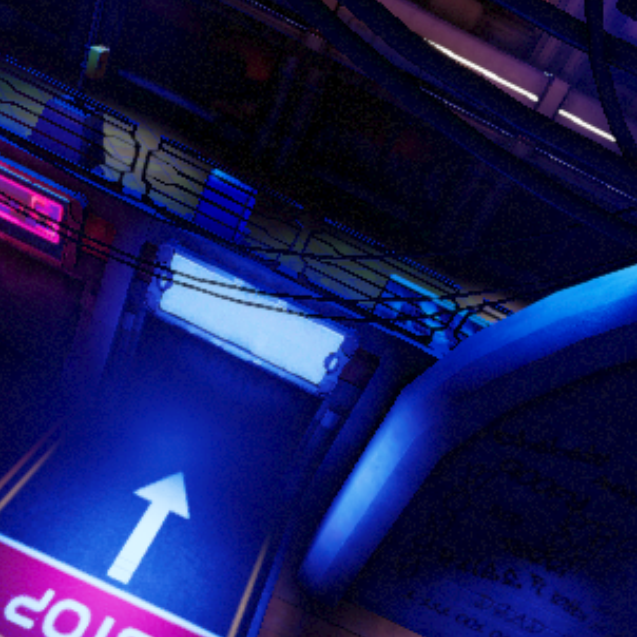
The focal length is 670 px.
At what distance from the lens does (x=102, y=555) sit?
11431 mm

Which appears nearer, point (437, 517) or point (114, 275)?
point (437, 517)

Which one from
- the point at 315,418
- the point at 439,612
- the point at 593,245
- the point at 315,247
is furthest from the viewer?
the point at 593,245

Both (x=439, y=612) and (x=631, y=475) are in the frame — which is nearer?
(x=631, y=475)

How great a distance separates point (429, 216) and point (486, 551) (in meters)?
8.94

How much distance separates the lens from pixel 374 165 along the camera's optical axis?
17.1 metres

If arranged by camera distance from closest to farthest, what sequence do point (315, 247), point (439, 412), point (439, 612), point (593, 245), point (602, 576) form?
point (439, 412)
point (602, 576)
point (439, 612)
point (315, 247)
point (593, 245)

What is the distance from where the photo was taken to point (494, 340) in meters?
9.99

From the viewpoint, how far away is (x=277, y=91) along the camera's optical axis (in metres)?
16.4

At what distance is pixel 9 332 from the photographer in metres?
14.6

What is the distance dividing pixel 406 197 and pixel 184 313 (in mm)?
7411

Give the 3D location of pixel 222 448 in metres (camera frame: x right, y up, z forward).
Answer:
(-2.11, -2.91, 14.74)

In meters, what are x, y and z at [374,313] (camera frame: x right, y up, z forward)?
(1.01, 0.05, 12.18)

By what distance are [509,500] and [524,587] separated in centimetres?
195

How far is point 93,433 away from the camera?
13.7m

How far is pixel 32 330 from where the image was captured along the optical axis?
1442 cm

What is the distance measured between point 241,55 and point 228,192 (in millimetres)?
6021

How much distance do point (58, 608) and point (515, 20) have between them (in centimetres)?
1469

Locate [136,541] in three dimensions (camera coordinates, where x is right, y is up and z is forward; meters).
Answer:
(-3.29, -4.05, 11.95)

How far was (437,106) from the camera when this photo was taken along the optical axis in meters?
5.49

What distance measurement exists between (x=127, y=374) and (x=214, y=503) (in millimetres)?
3224

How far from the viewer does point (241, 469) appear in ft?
47.7

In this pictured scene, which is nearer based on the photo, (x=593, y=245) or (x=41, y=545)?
(x=41, y=545)
